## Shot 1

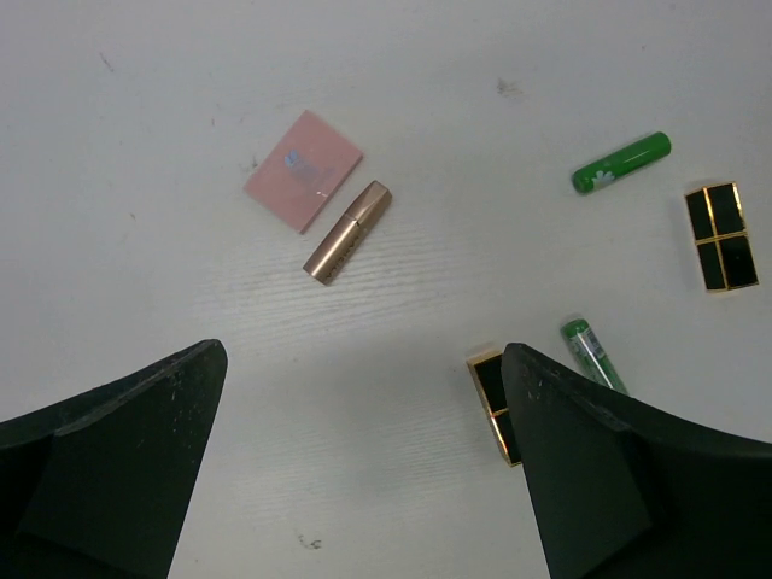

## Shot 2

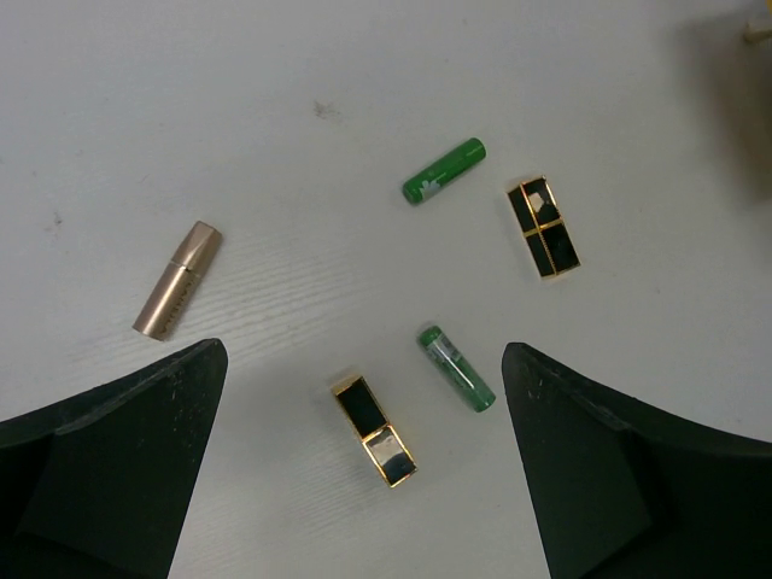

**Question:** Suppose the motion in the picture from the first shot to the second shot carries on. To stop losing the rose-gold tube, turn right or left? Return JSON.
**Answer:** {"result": "left"}

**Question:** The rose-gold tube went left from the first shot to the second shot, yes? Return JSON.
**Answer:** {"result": "yes"}

